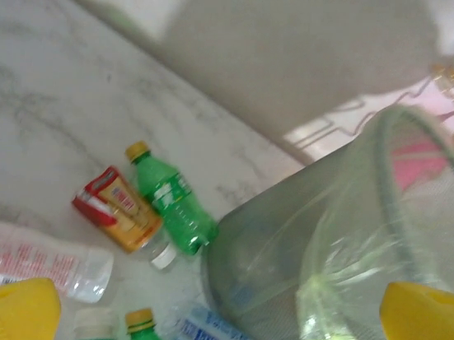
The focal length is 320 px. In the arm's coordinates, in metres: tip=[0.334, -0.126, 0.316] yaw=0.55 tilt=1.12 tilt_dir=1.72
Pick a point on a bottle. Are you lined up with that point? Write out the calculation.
Bottle: pixel (190, 226)
Going straight down, the gripper lands at: (27, 333)
Error right in the picture ≈ 0.149 m
Error up in the picture ≈ 0.132 m
Picture right, in the arm's axes = (cos(yaw), sin(yaw)) = (cos(0.55), sin(0.55)) = (0.853, 0.523)
Picture up, in the arm's axes = (-sin(yaw), cos(yaw)) = (-0.523, 0.853)
Move = error right × picture right + error up × picture up = 0.149 × (0.853, 0.523) + 0.132 × (-0.523, 0.853) = (0.058, 0.191) m
New position = tip + move = (0.334, -0.126) + (0.058, 0.191) = (0.392, 0.065) m
Length of the move = √(0.058² + 0.191²) = 0.200 m
Lined up (within 0.02 m)? 0.200 ≥ 0.02, so no
